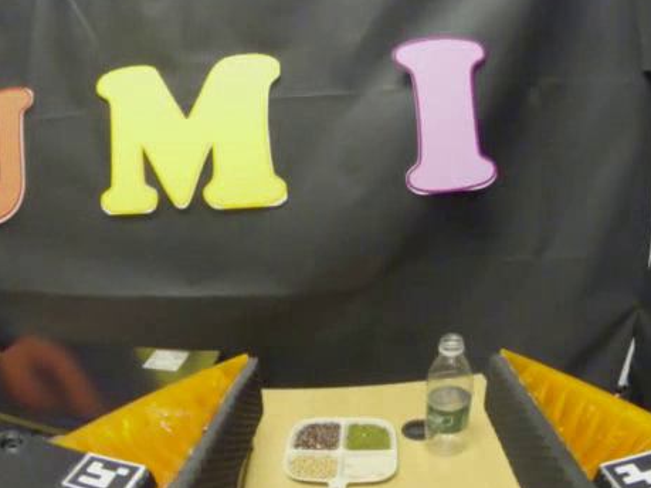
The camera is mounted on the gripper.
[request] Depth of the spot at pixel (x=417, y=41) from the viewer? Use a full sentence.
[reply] The spot at pixel (x=417, y=41) lies at roughly 68.1 centimeters from the camera.
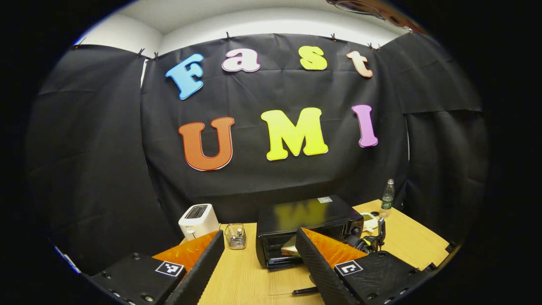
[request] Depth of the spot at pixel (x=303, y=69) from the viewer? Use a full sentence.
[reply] The spot at pixel (x=303, y=69) lies at roughly 74.4 centimeters from the camera.
